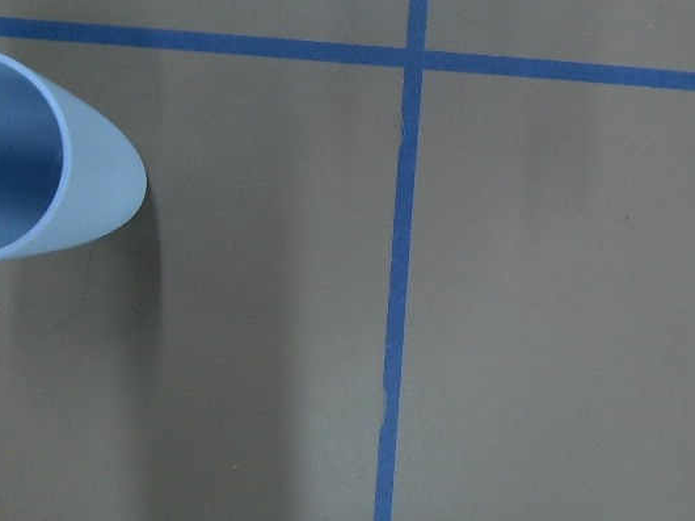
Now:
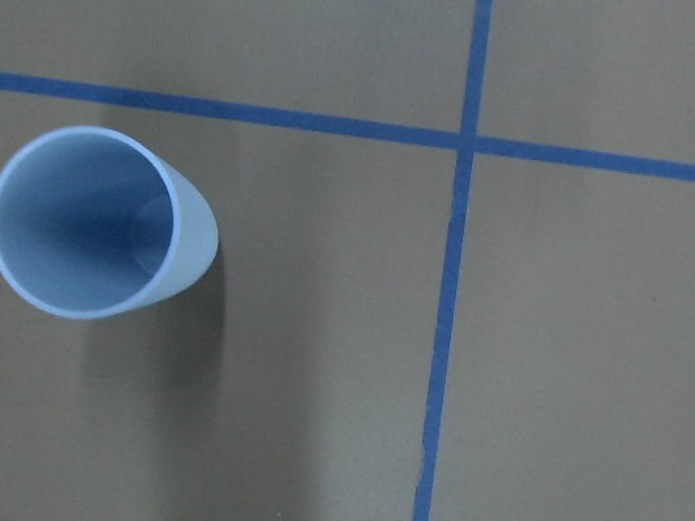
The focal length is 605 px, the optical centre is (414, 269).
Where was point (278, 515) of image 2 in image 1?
[237, 467]
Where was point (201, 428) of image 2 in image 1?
[148, 382]
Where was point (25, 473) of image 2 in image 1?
out of view
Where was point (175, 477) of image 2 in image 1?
[125, 433]
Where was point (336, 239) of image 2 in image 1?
[277, 173]
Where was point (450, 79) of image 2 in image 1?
out of view
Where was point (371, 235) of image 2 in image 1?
[315, 167]
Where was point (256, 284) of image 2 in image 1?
[194, 226]
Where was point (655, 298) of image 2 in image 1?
[625, 220]
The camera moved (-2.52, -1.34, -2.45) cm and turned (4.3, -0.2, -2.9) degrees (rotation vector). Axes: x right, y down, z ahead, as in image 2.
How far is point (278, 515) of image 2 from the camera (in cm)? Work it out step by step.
In image 1: (237, 467)
Lens distortion: small
Corrected for the turn = (237, 467) rotated by (-4.3, 0.2, 2.9) degrees = (223, 509)
Shift in x = 223 - 278 = -55 px
Pixels from centre = 223 - 414 = -191 px
Depth = (focal length * move right - pixels from centre * move ahead) / shift = (605 * (-2.52) - (-191) * (-2.45)) / (-55) = (-1524.6 - 467.95) / (-55) = -1992.55 / (-55) = 36.2 cm
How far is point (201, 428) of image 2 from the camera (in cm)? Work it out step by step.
In image 1: (148, 382)
Lens distortion: small
Corrected for the turn = (148, 382) rotated by (-4.3, 0.2, 2.9) degrees = (140, 416)
Shift in x = 140 - 201 = -61 px
Pixels from centre = 140 - 414 = -274 px
Depth = (focal length * move right - pixels from centre * move ahead) / shift = (605 * (-2.52) - (-274) * (-2.45)) / (-61) = (-1524.6 - 671.3) / (-61) = -2195.9 / (-61) = 36.0 cm
